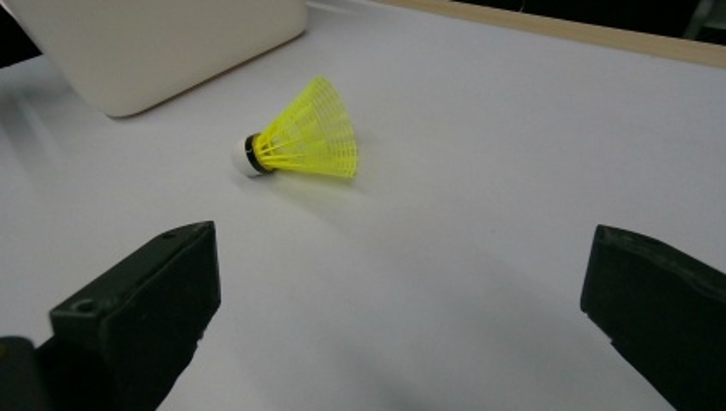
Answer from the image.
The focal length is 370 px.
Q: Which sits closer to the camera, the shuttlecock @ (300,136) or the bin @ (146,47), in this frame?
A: the shuttlecock
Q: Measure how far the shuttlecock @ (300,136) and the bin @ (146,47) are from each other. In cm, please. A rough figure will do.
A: about 19 cm
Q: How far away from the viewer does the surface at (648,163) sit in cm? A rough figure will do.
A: about 22 cm
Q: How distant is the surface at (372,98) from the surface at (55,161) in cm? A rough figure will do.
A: about 27 cm
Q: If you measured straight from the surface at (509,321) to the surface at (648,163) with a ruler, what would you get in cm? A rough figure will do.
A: about 14 cm
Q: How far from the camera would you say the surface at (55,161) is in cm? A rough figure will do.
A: about 31 cm
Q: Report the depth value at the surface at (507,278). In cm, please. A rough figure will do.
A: about 18 cm
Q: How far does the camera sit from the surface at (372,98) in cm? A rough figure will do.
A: about 31 cm
